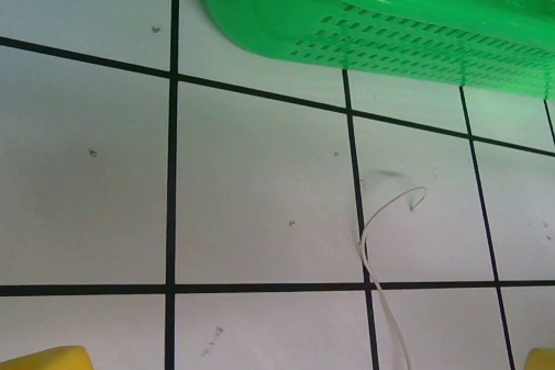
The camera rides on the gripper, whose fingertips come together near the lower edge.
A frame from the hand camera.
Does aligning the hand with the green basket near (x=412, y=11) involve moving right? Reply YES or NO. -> YES
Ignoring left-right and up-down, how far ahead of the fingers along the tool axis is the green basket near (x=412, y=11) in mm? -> 106 mm more.
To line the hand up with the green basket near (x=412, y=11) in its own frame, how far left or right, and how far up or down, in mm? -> Move 39 mm right and 67 mm up.
